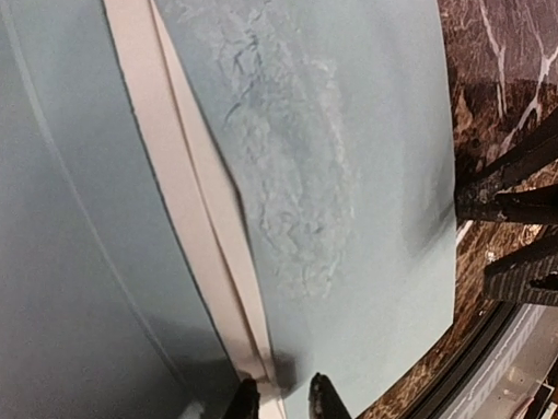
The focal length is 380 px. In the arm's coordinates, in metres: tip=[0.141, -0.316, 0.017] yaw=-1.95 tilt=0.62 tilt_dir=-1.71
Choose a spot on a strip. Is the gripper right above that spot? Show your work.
Strip: pixel (195, 185)
Going straight down, the gripper lands at: (276, 382)
Offset right in the image ≈ -0.017 m
Offset up in the image ≈ 0.060 m
Image right, in the arm's axes = (cos(yaw), sin(yaw)) = (cos(-1.95), sin(-1.95)) = (-0.370, -0.929)
Image up, in the arm's axes = (-sin(yaw), cos(yaw)) = (0.929, -0.370)
Move = offset right × image right + offset up × image up = -0.017 × (-0.370, -0.929) + 0.060 × (0.929, -0.370) = (0.062, -0.006) m
Goal = tip + move = (0.141, -0.316) + (0.062, -0.006) = (0.203, -0.322) m
Distance to move = √(0.062² + (-0.006)²) = 0.062 m
Lined up (within 0.02 m)? 0.062 ≥ 0.02, so no
